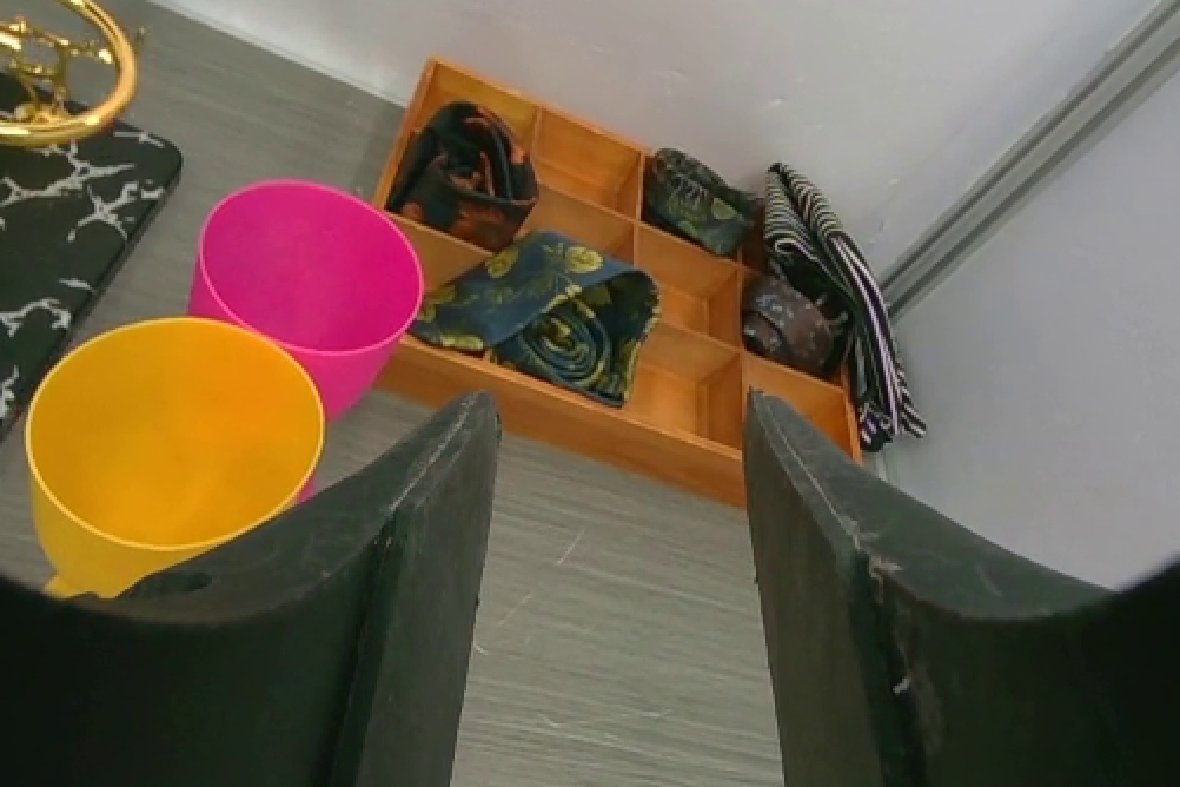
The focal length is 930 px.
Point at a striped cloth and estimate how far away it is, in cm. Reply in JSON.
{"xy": [813, 253], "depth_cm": 64.8}
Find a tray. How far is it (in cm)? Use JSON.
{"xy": [681, 366], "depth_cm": 63.0}
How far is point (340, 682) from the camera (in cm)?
7.0
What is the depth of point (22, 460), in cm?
41.4
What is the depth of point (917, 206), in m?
0.78
